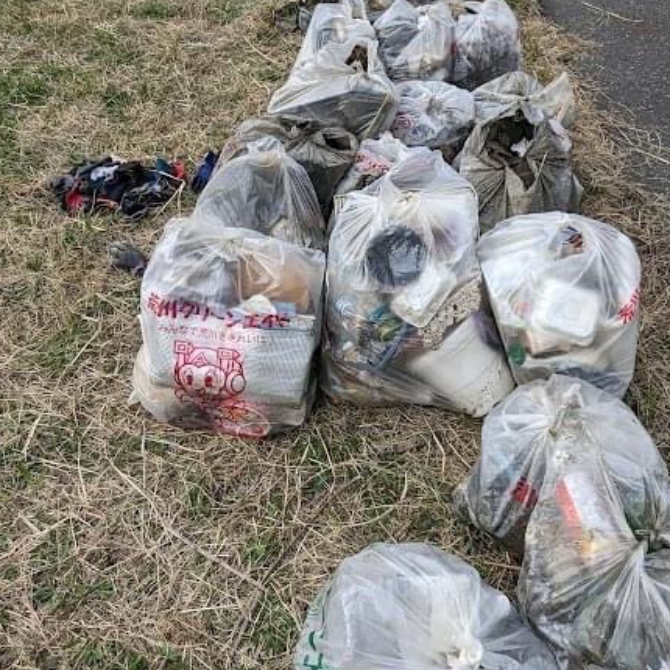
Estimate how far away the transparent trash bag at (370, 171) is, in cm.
225.0
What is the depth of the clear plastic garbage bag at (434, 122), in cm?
256.6
